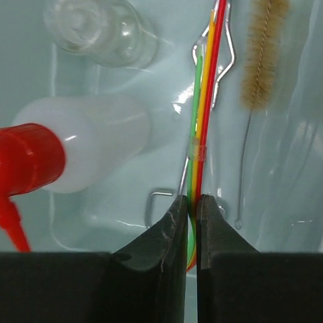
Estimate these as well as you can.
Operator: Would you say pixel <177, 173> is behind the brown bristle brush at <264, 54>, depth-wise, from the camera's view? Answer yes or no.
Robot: Yes.
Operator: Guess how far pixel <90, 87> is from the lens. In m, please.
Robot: The camera is 0.272 meters from pixel <90, 87>.
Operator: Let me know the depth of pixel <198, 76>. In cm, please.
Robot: I'd say 23.4 centimeters.
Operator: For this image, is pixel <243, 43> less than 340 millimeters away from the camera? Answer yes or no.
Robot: Yes.
